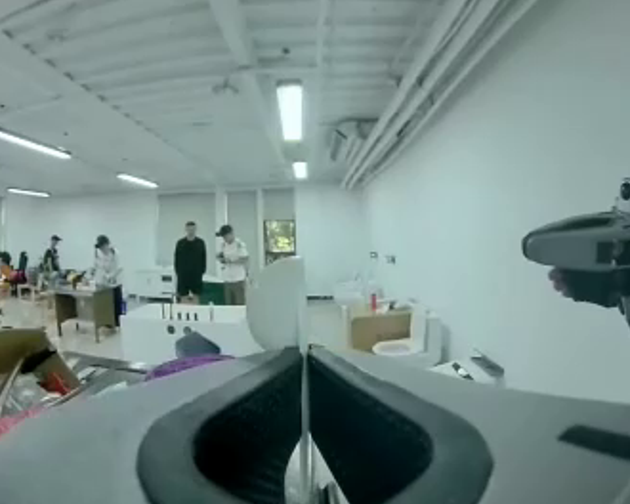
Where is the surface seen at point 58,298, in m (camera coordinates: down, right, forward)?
(0.869, -3.911, 3.561)

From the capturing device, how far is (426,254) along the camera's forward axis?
9.890 ft

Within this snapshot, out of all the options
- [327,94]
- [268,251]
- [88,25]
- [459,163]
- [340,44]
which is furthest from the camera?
[268,251]

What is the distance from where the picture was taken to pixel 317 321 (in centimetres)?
482.3

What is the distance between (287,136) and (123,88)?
171.4cm

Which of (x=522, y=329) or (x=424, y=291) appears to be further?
(x=424, y=291)

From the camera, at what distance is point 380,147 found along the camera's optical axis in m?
3.33

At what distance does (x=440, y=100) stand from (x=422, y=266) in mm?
1743

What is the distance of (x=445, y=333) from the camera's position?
8.495 ft

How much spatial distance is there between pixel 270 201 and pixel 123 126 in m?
2.65

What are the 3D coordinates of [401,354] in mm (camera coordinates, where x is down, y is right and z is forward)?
(932, 781, 2567)

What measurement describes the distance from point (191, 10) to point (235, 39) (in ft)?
1.18

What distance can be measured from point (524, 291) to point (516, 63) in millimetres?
1352

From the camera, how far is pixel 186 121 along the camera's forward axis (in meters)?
3.04

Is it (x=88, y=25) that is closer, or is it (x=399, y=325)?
(x=88, y=25)

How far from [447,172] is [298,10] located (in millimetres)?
1821

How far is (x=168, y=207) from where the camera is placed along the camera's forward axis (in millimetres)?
4679

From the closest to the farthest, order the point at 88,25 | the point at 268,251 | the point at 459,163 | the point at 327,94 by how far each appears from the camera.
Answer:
the point at 88,25, the point at 459,163, the point at 327,94, the point at 268,251

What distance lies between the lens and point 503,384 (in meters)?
1.71

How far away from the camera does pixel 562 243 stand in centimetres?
21.6

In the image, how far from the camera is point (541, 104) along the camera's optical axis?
1211mm

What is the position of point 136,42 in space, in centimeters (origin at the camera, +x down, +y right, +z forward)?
(-147.9, -129.3, 152.6)

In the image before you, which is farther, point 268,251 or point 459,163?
point 268,251
